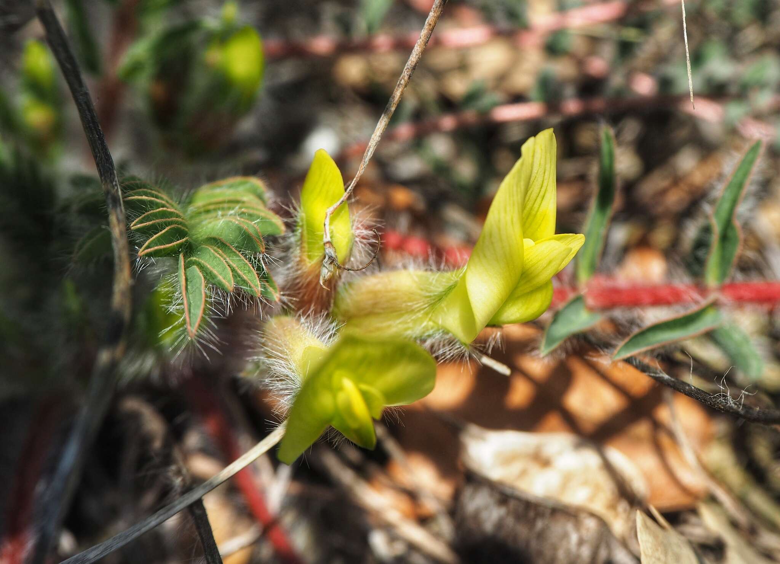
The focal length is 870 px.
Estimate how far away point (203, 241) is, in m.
0.083
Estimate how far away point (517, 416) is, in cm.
11.4
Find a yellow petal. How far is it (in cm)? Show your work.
Pixel: (317, 206)
Edges: (320, 259), (321, 149)
Apparent span = √((321 - 320)² + (259 - 149)²) = 110 px
Real span ≈ 1.1 cm
Depth = focal length · real span / apparent span = 870 · 1.1 / 110 = 8.7 cm
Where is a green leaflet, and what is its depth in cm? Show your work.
Pixel: (599, 211)
Edges: (582, 284), (611, 130)
Apparent span = √((611 - 582)² + (284 - 130)²) = 157 px
Real span ≈ 1.9 cm
Depth = focal length · real span / apparent span = 870 · 1.9 / 157 = 10.5 cm
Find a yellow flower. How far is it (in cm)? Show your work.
Pixel: (488, 267)
Edges: (362, 331), (554, 211)
Apparent span = √((554 - 362)² + (331 - 211)²) = 226 px
Real span ≈ 2.0 cm
Depth = focal length · real span / apparent span = 870 · 2.0 / 226 = 7.7 cm
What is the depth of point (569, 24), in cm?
13.3
